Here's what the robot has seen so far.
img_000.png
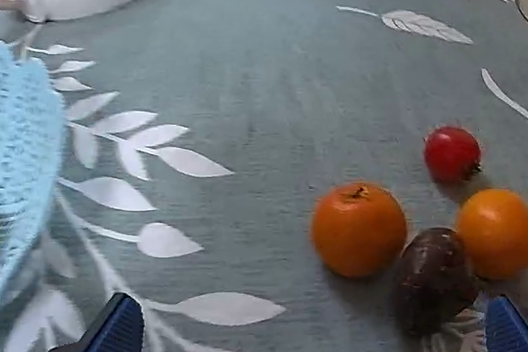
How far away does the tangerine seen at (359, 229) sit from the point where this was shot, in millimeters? 178
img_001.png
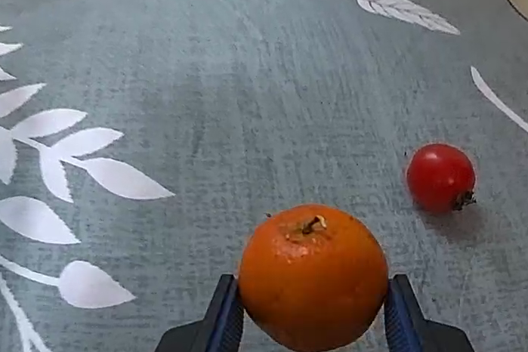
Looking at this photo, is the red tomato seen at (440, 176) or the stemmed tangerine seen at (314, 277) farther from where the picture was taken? red tomato
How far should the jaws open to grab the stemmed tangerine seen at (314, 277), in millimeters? 37
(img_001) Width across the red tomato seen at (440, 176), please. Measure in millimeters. 30
